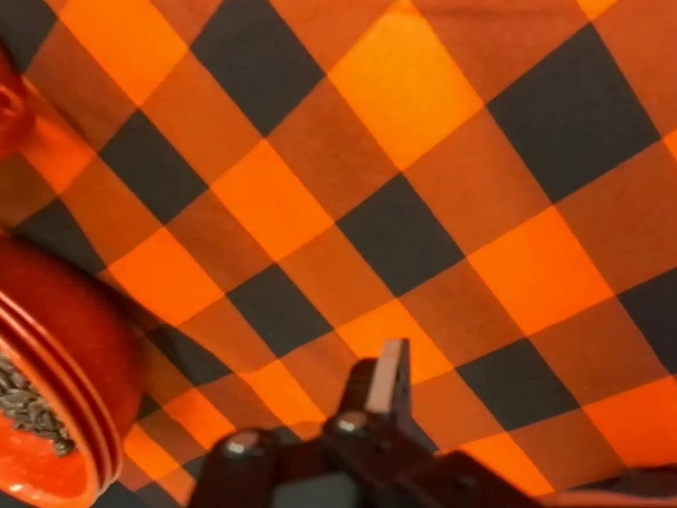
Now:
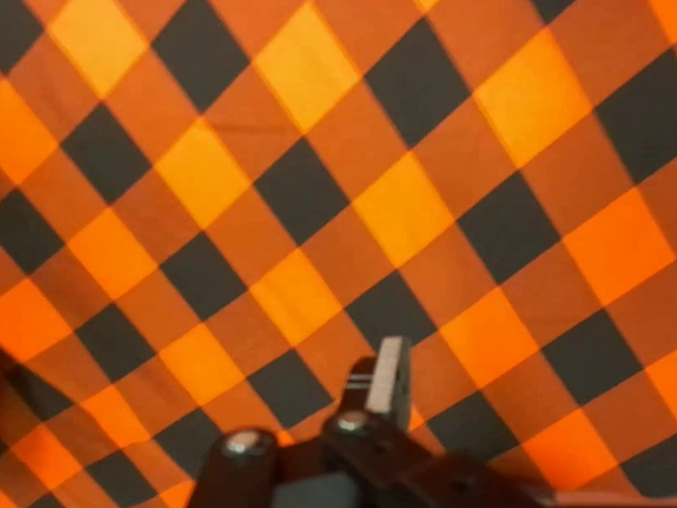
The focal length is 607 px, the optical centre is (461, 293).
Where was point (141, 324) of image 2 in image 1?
[306, 291]
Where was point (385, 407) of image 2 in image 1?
on the gripper
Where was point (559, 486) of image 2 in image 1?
out of view
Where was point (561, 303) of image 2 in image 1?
out of view
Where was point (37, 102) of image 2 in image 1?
out of view
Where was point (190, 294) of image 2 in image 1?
[373, 259]
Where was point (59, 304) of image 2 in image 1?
[202, 255]
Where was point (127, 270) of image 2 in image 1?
[287, 223]
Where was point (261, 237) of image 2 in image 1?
[482, 185]
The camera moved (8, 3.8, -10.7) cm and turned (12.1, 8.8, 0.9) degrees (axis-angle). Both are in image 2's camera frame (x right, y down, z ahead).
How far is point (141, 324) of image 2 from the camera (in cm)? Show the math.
In image 1: (306, 291)
Lens distortion: small
With the camera's turn undone = (306, 291) rotated by (-12.1, -8.8, -0.9) degrees = (198, 428)
Parallax in y = 428 - 324 = 104 px
Pixels from centre = 428 - 293 = 135 px
Depth = (focal length * move down - pixels from centre * move ahead) / parallax = (607 * 3.8 - 135 * (-10.7)) / 104 = (2306.6 - (-1444.5)) / 104 = 3751.1 / 104 = 36.1 cm
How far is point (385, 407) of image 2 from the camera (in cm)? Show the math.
In image 1: it moves with the camera, so can't triangulate
Depth by eye: about 12.3 cm
